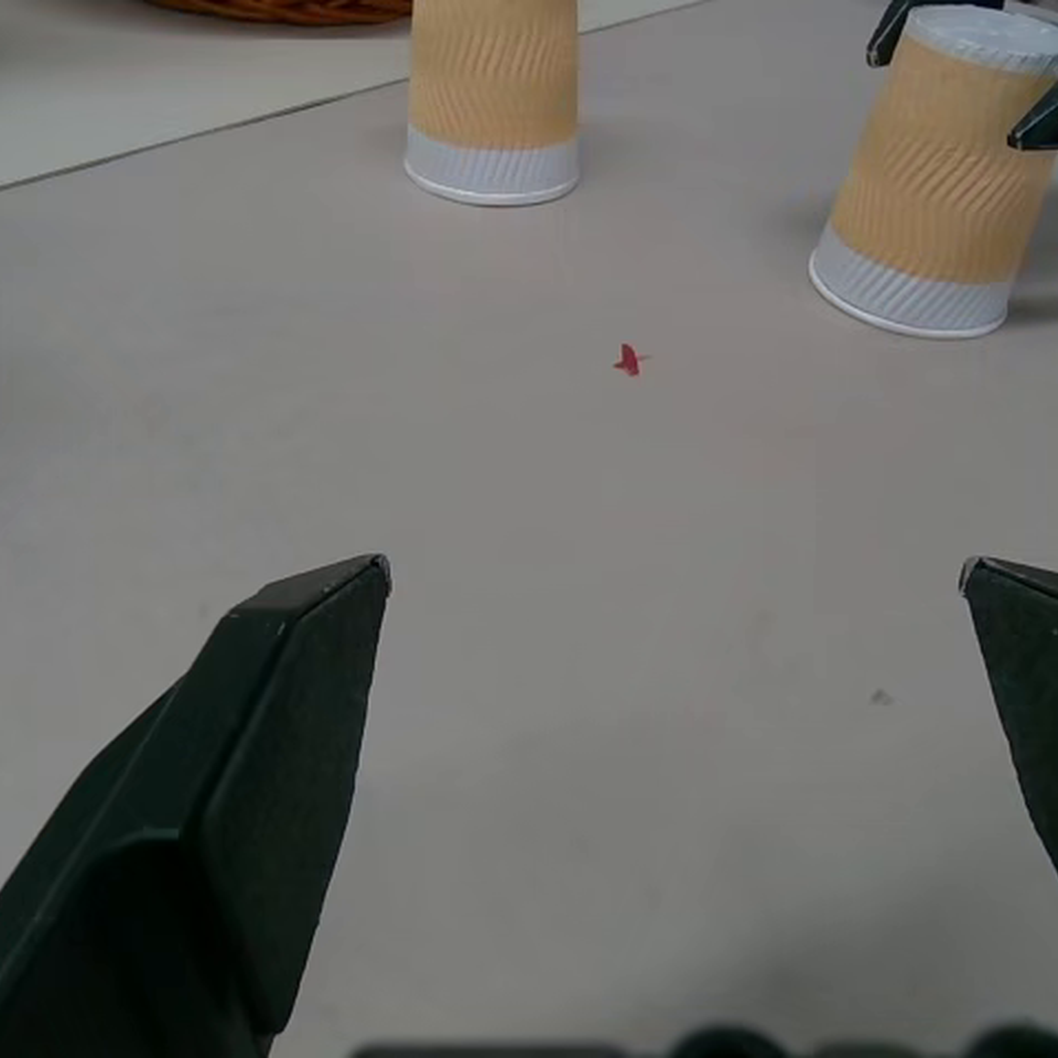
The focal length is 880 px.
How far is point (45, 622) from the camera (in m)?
0.169
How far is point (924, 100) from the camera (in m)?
0.263
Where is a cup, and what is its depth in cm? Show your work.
Pixel: (922, 247)
Edge pixels: (861, 141), (1041, 200)
Span in pixels = sqrt((1041 - 861)^2 + (200 - 141)^2) = 189 px
Actual span ≈ 6.0 cm
Depth = focal length * actual span / span in pixels = 880 * 6.0 / 189 = 27.9 cm
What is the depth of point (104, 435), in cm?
20.8
